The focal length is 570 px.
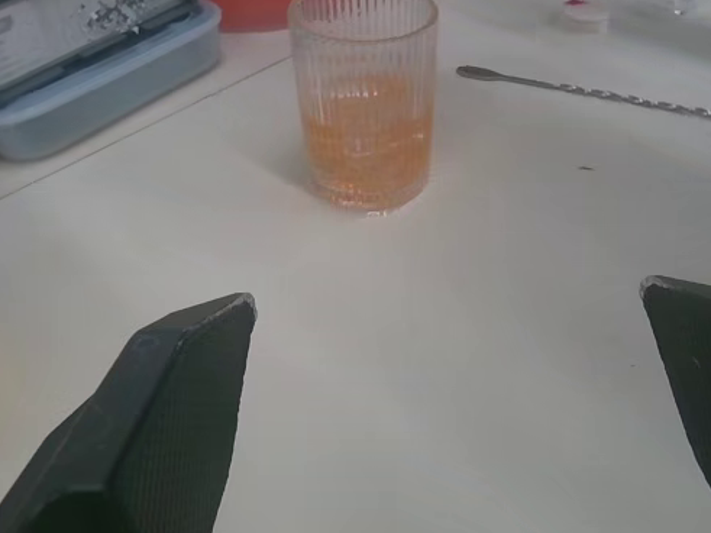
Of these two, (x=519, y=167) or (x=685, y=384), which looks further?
(x=519, y=167)

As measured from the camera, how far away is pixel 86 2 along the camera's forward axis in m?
0.339

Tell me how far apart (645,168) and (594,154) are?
2.9 centimetres

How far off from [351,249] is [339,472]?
0.112m

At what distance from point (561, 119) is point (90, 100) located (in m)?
0.284

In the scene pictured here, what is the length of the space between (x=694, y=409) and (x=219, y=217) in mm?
256

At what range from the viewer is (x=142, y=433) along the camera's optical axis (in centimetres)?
6.4

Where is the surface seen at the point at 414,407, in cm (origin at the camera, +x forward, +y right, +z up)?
(21.8, 2.3, -5.4)

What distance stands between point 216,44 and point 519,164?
0.231m

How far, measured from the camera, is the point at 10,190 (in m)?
0.330

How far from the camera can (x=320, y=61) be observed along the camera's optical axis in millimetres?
247

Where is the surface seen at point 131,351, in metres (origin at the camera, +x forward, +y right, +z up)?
(0.076, -0.029, -0.011)

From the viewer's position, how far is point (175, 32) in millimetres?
377

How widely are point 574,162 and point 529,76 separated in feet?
0.324

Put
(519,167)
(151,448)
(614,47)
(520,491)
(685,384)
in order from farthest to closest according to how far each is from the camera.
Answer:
1. (614,47)
2. (519,167)
3. (520,491)
4. (685,384)
5. (151,448)

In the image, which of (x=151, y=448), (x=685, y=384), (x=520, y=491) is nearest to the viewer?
(x=151, y=448)

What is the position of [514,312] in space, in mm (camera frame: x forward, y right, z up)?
(245, 69, -20)

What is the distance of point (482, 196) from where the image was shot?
30.2 cm

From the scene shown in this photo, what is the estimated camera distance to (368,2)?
0.278 metres

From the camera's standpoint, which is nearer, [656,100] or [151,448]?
[151,448]

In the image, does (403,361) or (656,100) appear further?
(656,100)

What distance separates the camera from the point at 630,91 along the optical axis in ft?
1.193

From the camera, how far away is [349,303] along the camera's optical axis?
0.255 metres
